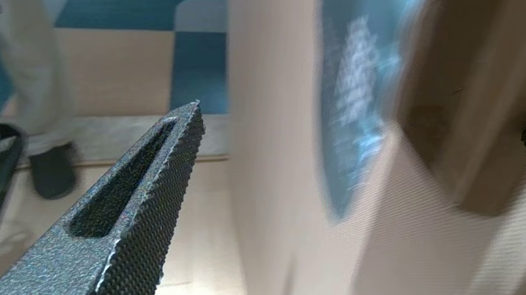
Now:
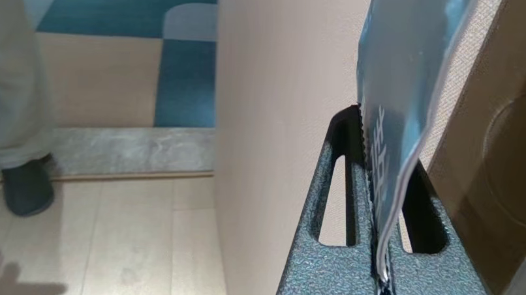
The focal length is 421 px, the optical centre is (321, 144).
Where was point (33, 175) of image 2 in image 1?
[57, 161]
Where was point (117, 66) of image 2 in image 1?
[132, 58]
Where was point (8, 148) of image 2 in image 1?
[33, 135]
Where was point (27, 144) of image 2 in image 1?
[51, 131]
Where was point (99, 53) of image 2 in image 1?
[114, 46]
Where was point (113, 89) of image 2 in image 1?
[129, 80]
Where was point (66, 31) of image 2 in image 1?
[81, 26]
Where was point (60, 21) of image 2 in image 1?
[76, 17]
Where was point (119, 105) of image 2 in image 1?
[135, 95]
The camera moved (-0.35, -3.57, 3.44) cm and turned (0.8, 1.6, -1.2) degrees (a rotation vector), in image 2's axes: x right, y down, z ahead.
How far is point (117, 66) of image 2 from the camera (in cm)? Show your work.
Match in image 1: (132, 58)
Lens distortion: small
Without the rotation = (132, 58) rotated by (-0.8, -1.6, 1.2) degrees = (120, 59)
Disparity in y = 59 − 66 = -7 px, too small to triangulate
Estimated depth ≈ 175.0 cm
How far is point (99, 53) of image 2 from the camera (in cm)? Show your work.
Match in image 1: (114, 46)
Lens distortion: small
Without the rotation = (114, 46) rotated by (-0.8, -1.6, 1.2) degrees = (102, 46)
Disparity in y = 46 − 53 = -7 px, too small to triangulate
Estimated depth ≈ 182.3 cm
